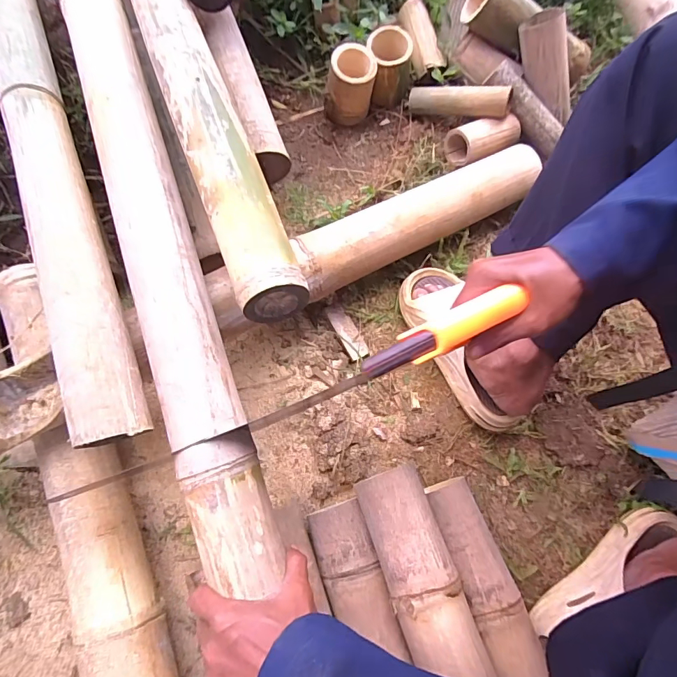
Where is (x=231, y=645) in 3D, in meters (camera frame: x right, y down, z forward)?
(-0.082, 0.234, 0.317)

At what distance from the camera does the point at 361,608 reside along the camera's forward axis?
465 millimetres

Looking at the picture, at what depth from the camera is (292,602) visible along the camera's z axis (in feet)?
1.13

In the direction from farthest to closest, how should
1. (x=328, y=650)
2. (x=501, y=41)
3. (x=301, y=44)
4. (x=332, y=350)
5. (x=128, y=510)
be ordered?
1. (x=301, y=44)
2. (x=501, y=41)
3. (x=332, y=350)
4. (x=128, y=510)
5. (x=328, y=650)

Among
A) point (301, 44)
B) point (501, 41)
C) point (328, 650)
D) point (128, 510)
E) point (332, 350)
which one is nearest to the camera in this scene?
point (328, 650)

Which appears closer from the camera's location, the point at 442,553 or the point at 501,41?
the point at 442,553

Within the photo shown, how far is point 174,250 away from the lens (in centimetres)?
44.3

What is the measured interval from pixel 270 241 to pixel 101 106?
268mm

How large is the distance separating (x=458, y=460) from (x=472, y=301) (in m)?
0.34

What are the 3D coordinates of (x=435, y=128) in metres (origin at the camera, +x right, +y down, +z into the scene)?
(0.179, -0.389, 0.770)

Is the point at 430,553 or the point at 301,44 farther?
the point at 301,44

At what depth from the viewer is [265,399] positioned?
1.977ft

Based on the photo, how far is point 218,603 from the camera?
0.35m

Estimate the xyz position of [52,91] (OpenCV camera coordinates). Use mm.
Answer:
(-365, -315, 532)

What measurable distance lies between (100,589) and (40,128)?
53.1 centimetres

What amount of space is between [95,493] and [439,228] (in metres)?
0.58

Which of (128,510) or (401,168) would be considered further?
(401,168)

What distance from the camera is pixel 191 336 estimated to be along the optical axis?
414mm

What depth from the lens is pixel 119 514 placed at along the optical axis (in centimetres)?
49.3

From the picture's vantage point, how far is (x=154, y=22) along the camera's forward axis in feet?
1.66

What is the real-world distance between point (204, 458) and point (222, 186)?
0.28 meters

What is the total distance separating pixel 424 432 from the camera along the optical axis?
1.984 feet

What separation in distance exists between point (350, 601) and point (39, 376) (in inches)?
17.95
